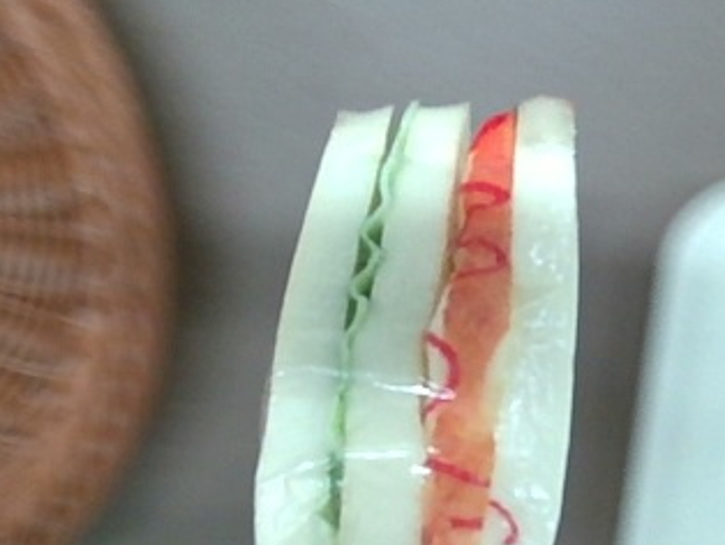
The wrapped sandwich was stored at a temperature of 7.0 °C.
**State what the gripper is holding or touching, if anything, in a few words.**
Nothing visible

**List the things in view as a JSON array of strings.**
["wrapped sandwich", "brown round woven-looking object", "white object with a rounded corner", "grey surface"]

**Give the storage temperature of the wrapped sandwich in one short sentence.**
The wrapped sandwich was stored at 7.0 °C.

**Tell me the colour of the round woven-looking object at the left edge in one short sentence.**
The round woven-looking object is brown.

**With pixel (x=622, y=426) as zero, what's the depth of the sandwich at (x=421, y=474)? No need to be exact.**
-0.20 m

